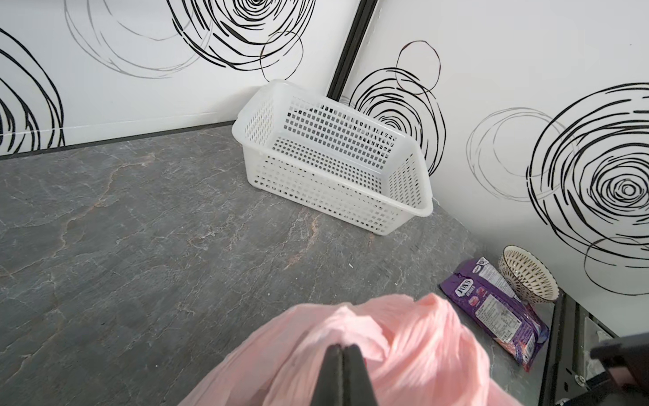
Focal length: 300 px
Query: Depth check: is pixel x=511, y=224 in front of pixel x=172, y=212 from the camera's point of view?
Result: No
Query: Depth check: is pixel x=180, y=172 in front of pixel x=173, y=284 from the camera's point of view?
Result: No
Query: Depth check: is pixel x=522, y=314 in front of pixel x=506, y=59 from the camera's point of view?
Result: Yes
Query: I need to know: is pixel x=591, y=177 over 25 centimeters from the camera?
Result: Yes
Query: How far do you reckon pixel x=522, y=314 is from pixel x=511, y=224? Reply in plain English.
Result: About 24.7 centimeters apart.
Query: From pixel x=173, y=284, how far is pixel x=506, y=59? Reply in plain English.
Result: The distance is about 70.1 centimeters.
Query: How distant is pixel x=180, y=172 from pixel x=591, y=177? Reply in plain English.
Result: Roughly 76.0 centimeters.
